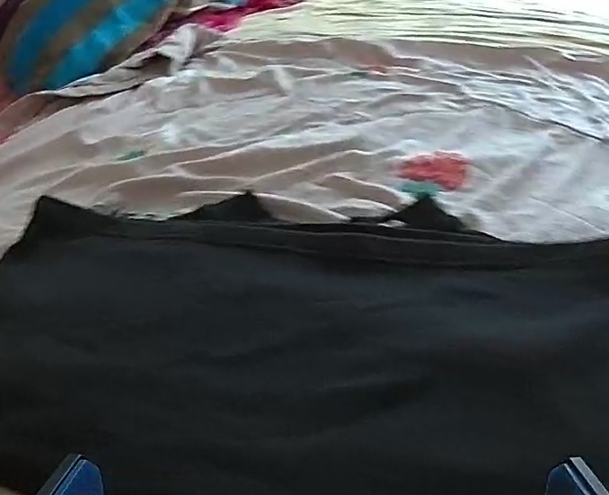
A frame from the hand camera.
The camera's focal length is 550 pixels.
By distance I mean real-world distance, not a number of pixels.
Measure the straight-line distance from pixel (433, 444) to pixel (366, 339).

Looks like 69 mm.

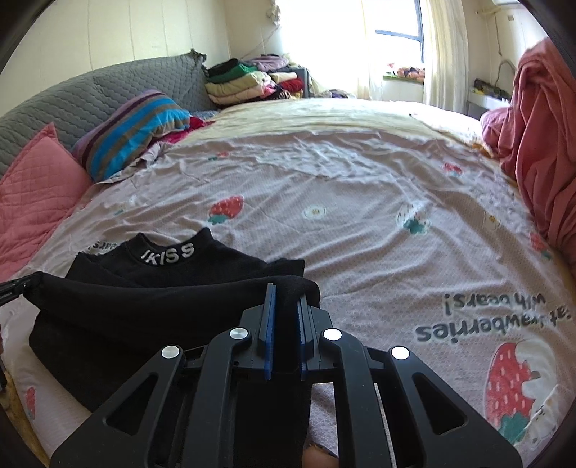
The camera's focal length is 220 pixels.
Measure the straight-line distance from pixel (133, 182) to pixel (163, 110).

Looks like 468 mm.

